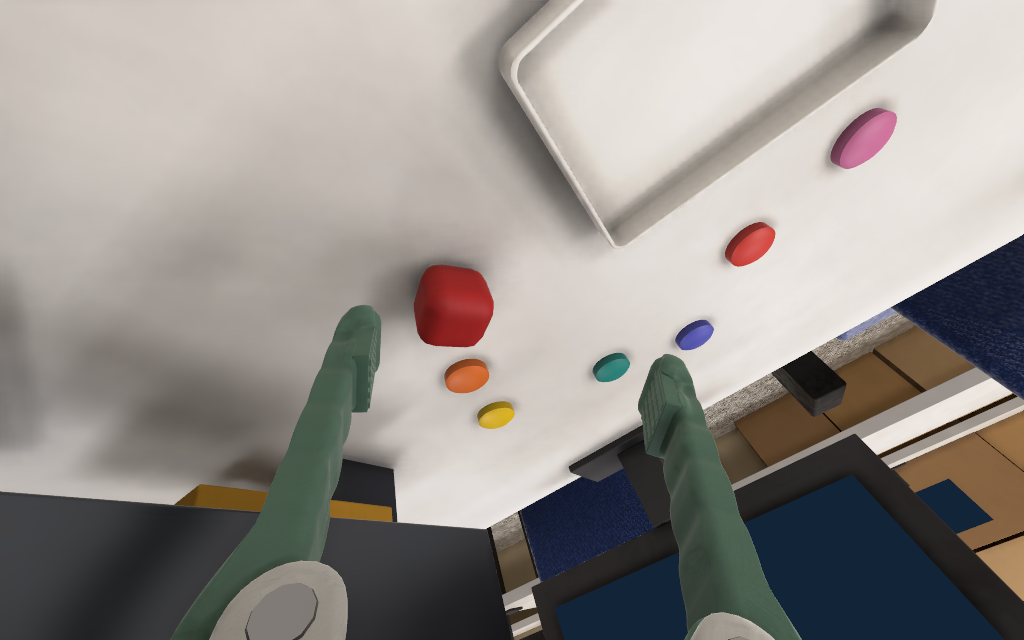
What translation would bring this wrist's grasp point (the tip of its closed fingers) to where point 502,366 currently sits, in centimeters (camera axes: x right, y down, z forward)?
(-1.1, 2.9, 20.6)

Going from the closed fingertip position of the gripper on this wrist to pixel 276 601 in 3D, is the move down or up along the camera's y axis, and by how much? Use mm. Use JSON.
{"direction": "down", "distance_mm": 25}

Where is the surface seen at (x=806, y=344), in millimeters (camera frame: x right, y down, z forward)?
(458, 38, 573)

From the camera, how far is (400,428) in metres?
0.409

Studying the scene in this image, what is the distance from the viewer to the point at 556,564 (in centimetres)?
124.1

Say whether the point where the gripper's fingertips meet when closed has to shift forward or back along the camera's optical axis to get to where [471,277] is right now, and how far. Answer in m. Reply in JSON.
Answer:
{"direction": "forward", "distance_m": 0.085}

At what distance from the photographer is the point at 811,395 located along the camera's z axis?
2.031m

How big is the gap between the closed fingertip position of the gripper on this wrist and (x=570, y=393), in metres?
0.307

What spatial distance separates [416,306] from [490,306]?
54 millimetres

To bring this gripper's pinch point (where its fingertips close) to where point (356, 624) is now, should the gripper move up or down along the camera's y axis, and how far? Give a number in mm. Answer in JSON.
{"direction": "down", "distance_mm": 104}

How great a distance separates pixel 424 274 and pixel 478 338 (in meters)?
0.059

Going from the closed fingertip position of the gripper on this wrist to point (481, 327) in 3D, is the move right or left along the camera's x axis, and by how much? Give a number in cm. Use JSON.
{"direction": "left", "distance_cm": 2.3}

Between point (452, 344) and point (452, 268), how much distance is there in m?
0.054

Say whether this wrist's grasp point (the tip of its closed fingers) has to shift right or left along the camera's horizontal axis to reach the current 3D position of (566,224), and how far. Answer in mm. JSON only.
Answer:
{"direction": "right", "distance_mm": 40}

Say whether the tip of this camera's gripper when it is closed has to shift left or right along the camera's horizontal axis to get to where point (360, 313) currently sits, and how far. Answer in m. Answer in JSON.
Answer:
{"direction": "left", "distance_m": 0.065}

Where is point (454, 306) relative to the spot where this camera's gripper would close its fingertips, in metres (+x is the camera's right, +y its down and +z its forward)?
(-0.039, -0.028, 0.064)

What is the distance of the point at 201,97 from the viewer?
168mm

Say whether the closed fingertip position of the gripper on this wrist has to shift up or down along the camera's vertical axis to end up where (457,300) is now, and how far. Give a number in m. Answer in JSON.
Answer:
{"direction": "up", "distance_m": 0.032}

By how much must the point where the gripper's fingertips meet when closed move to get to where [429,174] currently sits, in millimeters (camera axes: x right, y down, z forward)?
(-51, -107, 46)

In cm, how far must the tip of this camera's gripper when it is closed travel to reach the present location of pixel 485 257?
12.3
